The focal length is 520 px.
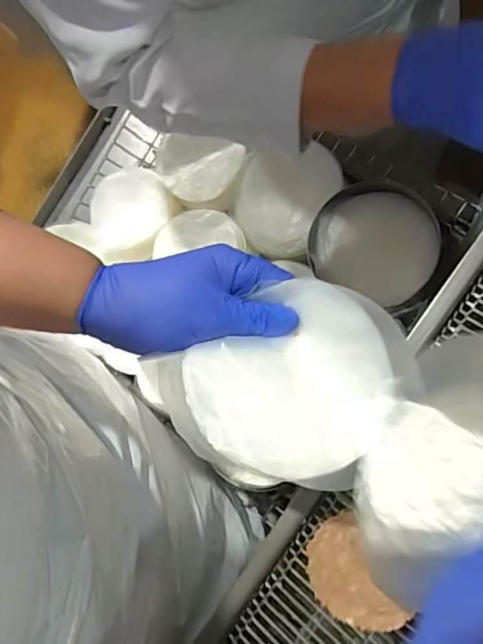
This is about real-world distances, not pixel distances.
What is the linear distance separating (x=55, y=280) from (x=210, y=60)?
215 millimetres

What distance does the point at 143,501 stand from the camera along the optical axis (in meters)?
0.44

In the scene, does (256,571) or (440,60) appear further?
(256,571)

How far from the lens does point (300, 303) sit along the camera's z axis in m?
0.32

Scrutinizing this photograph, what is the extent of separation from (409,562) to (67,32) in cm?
41.8

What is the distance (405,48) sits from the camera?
32.7cm

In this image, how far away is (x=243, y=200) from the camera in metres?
0.66

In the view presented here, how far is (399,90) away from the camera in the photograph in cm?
33.8

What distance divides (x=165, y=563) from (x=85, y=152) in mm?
676

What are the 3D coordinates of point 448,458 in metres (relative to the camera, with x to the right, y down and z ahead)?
(0.104, 0.068, 0.258)

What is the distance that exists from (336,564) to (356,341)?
15.7cm

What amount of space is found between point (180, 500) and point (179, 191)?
403 mm

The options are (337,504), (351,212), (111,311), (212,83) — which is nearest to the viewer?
(111,311)

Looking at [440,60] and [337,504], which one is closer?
[440,60]

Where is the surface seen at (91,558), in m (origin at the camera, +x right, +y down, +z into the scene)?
(-0.092, 0.146, 0.329)

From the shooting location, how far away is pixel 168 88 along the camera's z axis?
0.40 metres

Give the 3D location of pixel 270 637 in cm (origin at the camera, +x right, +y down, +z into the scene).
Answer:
(2.0, 21.5, 35.9)

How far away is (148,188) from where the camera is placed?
72.1 centimetres

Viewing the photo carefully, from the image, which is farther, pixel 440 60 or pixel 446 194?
pixel 446 194

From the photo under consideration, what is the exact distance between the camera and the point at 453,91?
1.038 feet

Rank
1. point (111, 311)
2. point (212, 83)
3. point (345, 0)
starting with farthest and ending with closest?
point (345, 0)
point (212, 83)
point (111, 311)

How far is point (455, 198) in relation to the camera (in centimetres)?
59.0
